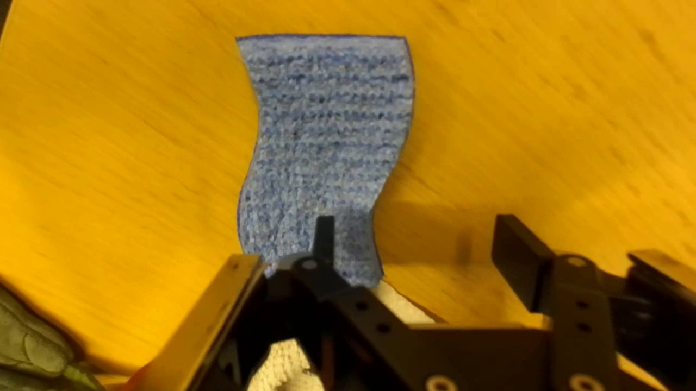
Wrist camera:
Looking through the camera, the surface at (355,274) is about 18 centimetres away.
Seen from the camera, the surface at (145,188) lies at a depth of 19 centimetres.
For the surface at (336,54) versus the surface at (397,169), the deeper object is the surface at (397,169).
Looking through the camera, the surface at (231,130) is about 18 centimetres away.
Seen from the camera, the surface at (418,69) lies at a depth of 17 centimetres.
The camera is separated from the surface at (620,58) by 17 centimetres.
